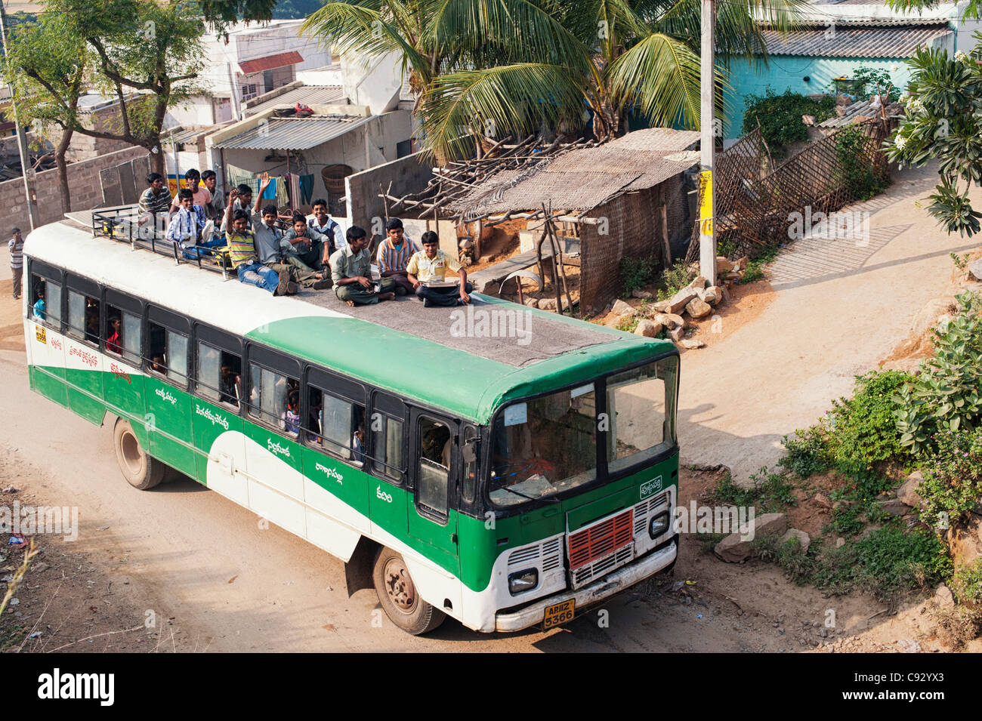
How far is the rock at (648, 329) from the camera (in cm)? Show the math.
Opposite edges: (636, 326), (662, 329)
Real size ≈ 36.5 cm
Size in the image = √((662 − 636)² + (329 − 326)²) = 26 px
Focal length ≈ 950 px
Depth = focal length × real size / size in the image = 950 × 36.5 / 26 = 1333.7 cm
